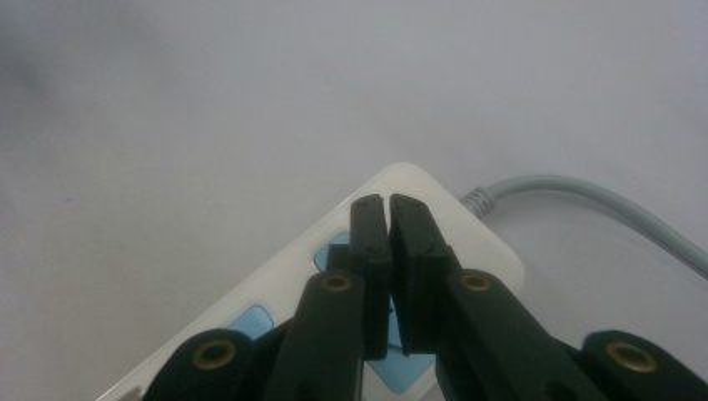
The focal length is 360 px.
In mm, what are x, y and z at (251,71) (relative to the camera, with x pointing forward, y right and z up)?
(218, -61, 78)

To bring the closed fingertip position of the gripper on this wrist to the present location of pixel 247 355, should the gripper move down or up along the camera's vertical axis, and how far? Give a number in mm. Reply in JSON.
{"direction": "down", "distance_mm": 17}

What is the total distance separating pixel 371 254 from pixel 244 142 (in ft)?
0.467

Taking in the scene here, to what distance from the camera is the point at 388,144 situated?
0.645ft

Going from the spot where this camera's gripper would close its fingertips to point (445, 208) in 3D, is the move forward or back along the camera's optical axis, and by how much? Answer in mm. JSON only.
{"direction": "forward", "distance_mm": 36}

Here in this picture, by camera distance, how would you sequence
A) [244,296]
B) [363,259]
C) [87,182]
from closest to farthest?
[363,259]
[244,296]
[87,182]

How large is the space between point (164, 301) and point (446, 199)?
0.133 metres

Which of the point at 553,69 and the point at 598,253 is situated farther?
the point at 553,69

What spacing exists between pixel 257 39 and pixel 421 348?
0.215 metres

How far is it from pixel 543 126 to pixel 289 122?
141 millimetres

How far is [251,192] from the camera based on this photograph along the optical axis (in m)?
0.185

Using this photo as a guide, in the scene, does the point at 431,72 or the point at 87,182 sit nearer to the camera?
the point at 87,182

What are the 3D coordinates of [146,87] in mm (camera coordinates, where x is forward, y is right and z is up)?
(214, -123, 67)

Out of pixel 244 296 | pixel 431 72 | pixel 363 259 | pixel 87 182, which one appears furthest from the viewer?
pixel 431 72

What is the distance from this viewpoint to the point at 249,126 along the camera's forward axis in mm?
202

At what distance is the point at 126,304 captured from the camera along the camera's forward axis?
16.3 cm

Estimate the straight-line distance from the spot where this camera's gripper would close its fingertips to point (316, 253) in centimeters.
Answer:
3.8

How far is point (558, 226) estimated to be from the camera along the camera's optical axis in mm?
176

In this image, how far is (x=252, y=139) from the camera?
0.651 ft

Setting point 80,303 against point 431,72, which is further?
point 431,72

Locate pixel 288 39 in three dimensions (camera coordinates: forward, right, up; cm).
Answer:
(22.8, -4.1, 10.2)

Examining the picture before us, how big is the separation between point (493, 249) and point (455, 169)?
0.199ft

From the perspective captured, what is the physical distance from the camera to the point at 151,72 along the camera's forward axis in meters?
0.219

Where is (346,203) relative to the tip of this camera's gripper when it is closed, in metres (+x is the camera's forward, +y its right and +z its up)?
(0.037, -0.012, 0.005)

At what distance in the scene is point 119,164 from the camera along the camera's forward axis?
19.3cm

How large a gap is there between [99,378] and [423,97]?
0.207 metres

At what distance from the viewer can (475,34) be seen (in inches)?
9.01
